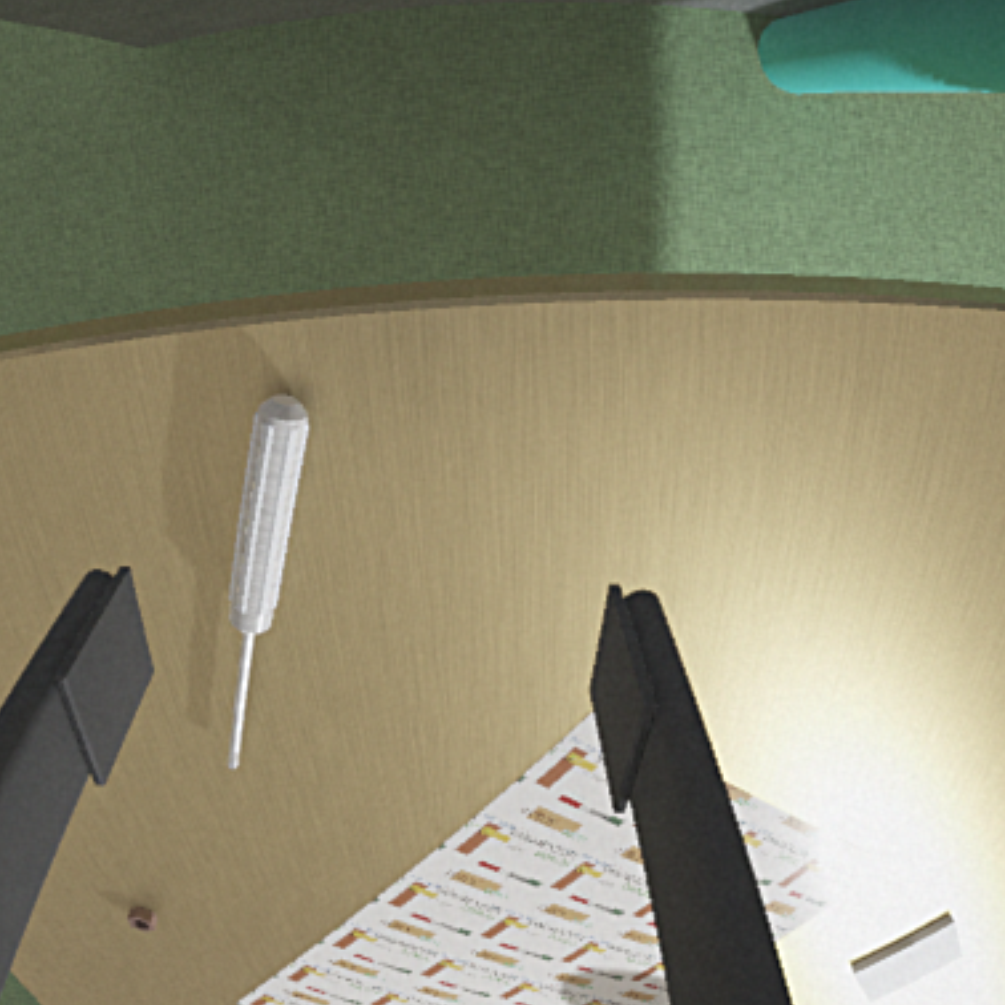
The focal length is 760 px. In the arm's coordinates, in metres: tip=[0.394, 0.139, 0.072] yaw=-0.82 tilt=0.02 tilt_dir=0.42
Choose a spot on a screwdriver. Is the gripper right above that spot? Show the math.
Screwdriver: pixel (264, 533)
Going straight down, the gripper lands at: (399, 401)
Offset right in the picture: about -0.036 m
Offset up in the picture: about -0.033 m
Picture right, in the arm's axes = (cos(yaw), sin(yaw)) = (cos(-0.82), sin(-0.82)) = (0.682, -0.731)
Picture up, in the arm's axes = (-sin(yaw), cos(yaw)) = (0.731, 0.682)
Move = offset right * picture right + offset up * picture up = -0.036 * (0.682, -0.731) + (-0.033) * (0.731, 0.682) = (-0.049, 0.004) m
Goal = tip + move = (0.394, 0.139) + (-0.049, 0.004) = (0.345, 0.143) m
Length of the move = sqrt((-0.049)^2 + 0.004^2) = 0.049 m
Lined up (within 0.02 m)? 0.049 >= 0.02, so no
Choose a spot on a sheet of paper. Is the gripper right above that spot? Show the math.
Sheet of paper: pixel (533, 926)
Going straight down, the gripper lands at: (399, 401)
Offset right in the picture: about 0.060 m
Offset up in the picture: about -0.249 m
Picture right, in the arm's axes = (cos(yaw), sin(yaw)) = (cos(-0.82), sin(-0.82)) = (0.682, -0.731)
Picture up, in the arm's axes = (-sin(yaw), cos(yaw)) = (0.731, 0.682)
Move = offset right * picture right + offset up * picture up = 0.060 * (0.682, -0.731) + (-0.249) * (0.731, 0.682) = (-0.141, -0.214) m
Goal = tip + move = (0.394, 0.139) + (-0.141, -0.214) = (0.253, -0.075) m
Length of the move = sqrt((-0.141)^2 + (-0.214)^2) = 0.256 m
Lined up (within 0.02 m)? 0.256 >= 0.02, so no
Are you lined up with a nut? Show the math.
Nut: pixel (142, 918)
Going straight down, the gripper lands at: (399, 401)
Offset right in the picture: about -0.126 m
Offset up in the picture: about -0.254 m
Picture right, in the arm's axes = (cos(yaw), sin(yaw)) = (cos(-0.82), sin(-0.82)) = (0.682, -0.731)
Picture up, in the arm's axes = (-sin(yaw), cos(yaw)) = (0.731, 0.682)
Move = offset right * picture right + offset up * picture up = -0.126 * (0.682, -0.731) + (-0.254) * (0.731, 0.682) = (-0.272, -0.081) m
Goal = tip + move = (0.394, 0.139) + (-0.272, -0.081) = (0.122, 0.058) m
Length of the move = sqrt((-0.272)^2 + (-0.081)^2) = 0.284 m
Lined up (within 0.02 m)? 0.284 >= 0.02, so no
